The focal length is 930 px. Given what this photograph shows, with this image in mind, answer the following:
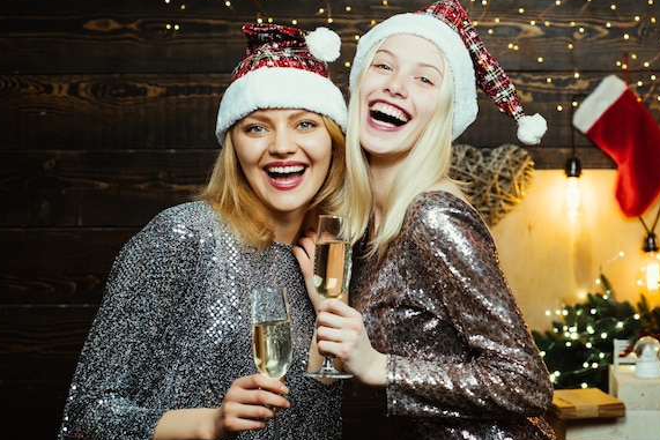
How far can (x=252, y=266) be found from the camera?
1924 millimetres

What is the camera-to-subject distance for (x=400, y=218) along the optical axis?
184 centimetres

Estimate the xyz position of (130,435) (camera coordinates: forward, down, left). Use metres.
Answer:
(1.71, 0.40, 0.37)

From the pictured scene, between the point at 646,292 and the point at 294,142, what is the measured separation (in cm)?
202

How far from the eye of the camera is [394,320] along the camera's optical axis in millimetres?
1802

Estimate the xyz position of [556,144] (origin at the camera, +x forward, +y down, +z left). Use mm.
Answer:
(3478, -282, -851)

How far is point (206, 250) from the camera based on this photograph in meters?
1.87

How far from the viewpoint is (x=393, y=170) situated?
78.2 inches

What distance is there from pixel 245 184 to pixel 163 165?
59.5 inches

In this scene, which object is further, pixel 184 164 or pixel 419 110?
pixel 184 164

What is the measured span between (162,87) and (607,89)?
65.0 inches

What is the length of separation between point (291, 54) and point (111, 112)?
1.58 meters

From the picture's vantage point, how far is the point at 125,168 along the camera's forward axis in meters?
3.47

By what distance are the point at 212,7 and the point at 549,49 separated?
127 cm

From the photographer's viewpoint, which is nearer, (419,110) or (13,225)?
(419,110)

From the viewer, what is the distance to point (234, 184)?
1.99 meters

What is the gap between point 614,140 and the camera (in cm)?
345

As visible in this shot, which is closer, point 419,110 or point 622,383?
point 419,110

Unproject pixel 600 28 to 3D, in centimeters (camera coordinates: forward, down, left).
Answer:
(346, -72, -101)

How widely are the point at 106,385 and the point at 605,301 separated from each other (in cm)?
217

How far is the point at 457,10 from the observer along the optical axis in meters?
2.10
